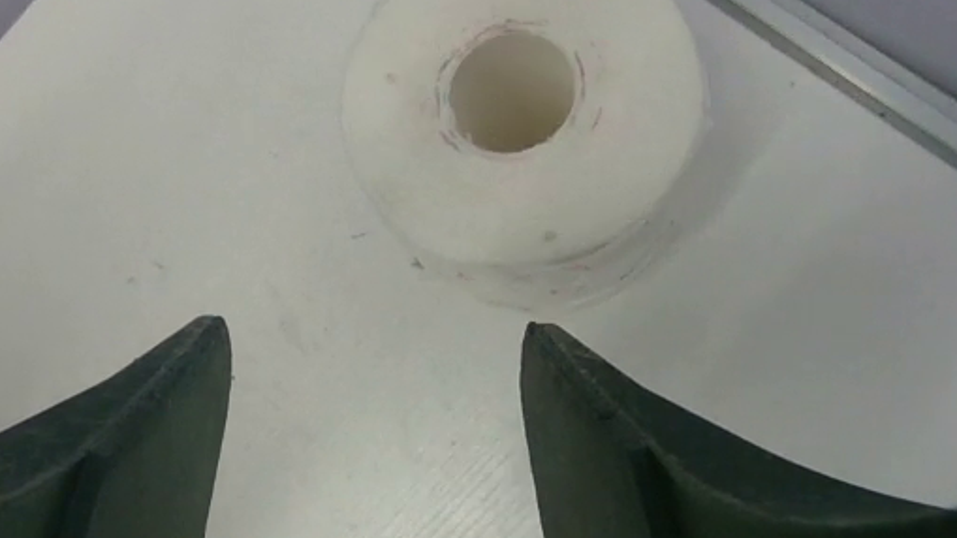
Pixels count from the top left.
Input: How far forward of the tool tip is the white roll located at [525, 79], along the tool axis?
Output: 4.7 in.
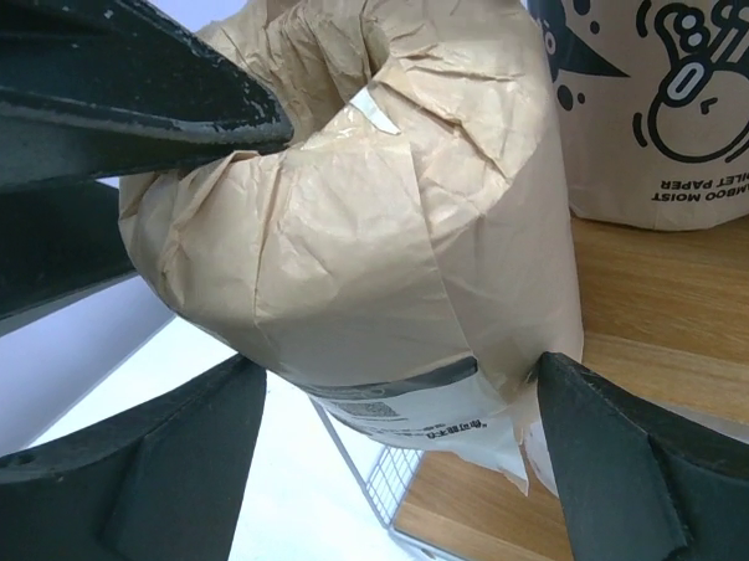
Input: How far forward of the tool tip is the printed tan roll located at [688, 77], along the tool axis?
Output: 3.1 in.
